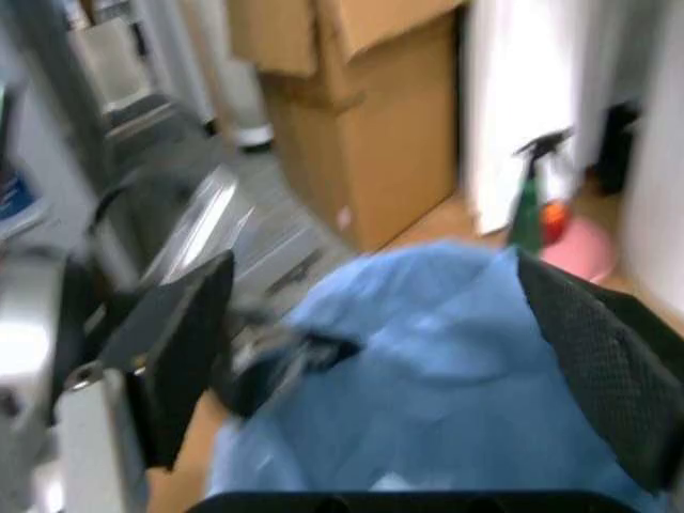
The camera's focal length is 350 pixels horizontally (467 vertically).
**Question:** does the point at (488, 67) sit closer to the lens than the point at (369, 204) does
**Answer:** yes

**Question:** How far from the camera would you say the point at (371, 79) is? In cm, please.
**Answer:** about 76.2 cm

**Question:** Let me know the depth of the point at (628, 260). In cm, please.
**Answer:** about 65.7 cm

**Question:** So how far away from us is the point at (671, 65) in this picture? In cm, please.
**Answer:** about 52.0 cm

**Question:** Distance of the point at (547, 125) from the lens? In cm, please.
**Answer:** about 72.3 cm

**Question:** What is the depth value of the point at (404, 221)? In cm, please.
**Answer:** about 95.1 cm

